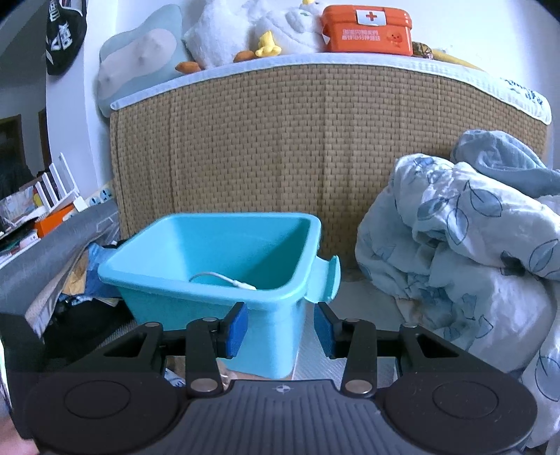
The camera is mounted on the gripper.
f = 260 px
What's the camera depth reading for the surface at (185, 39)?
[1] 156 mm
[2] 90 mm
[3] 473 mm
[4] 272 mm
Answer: 3
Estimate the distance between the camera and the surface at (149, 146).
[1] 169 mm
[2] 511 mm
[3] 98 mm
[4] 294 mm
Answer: 2
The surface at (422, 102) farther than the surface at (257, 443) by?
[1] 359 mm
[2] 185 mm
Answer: 1
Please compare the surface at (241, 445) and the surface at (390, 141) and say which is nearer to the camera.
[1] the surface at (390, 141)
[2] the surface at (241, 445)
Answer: 2
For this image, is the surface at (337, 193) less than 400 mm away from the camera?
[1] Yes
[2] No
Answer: 2
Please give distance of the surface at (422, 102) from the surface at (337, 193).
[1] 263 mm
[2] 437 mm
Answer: 1
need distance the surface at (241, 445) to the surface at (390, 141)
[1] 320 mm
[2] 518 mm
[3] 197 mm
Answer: 2
